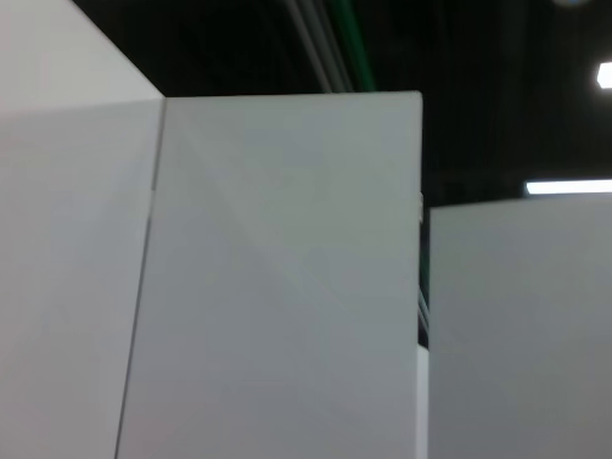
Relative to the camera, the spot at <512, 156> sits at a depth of 479.2 cm.
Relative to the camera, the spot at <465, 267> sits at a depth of 160.4 cm.
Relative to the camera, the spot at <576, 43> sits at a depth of 388.8 cm.
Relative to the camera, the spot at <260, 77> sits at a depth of 398.5 cm.
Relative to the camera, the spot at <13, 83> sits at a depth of 79.8 cm.
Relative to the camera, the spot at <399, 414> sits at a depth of 89.5 cm.
